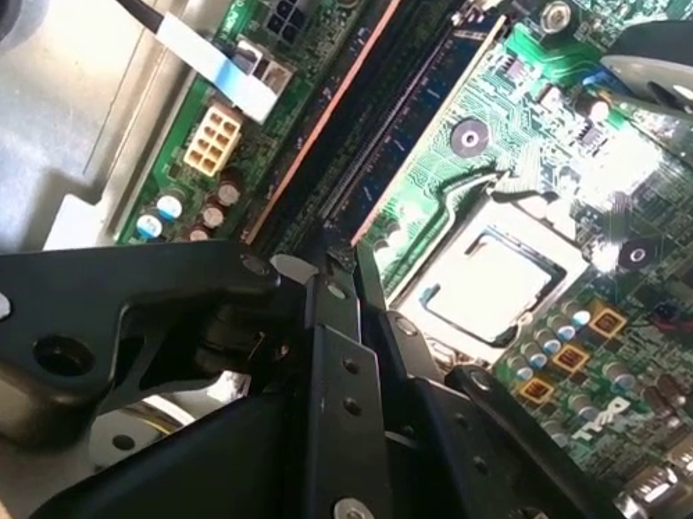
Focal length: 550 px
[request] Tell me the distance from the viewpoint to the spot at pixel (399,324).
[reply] ~5.2 inches
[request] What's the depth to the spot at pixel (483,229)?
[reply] ~7.2 inches
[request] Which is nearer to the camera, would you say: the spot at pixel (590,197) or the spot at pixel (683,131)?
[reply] the spot at pixel (683,131)
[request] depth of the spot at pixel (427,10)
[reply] ~5.9 inches
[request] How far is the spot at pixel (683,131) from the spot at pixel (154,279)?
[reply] ~5.0 inches
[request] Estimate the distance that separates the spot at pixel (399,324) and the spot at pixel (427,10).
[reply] ~3.3 inches
